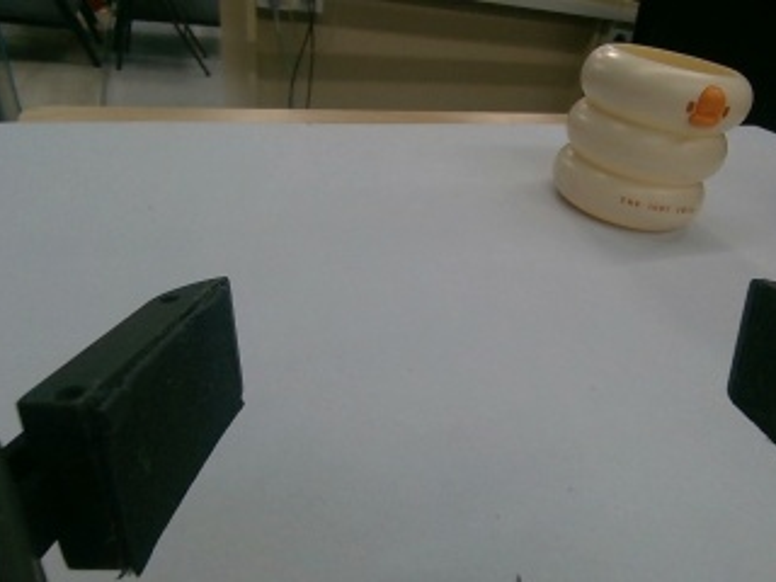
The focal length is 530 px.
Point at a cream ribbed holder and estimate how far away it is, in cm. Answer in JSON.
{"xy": [655, 115], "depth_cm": 30.0}
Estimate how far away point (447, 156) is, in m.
0.416
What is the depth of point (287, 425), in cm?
17.8
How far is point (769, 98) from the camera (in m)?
1.265
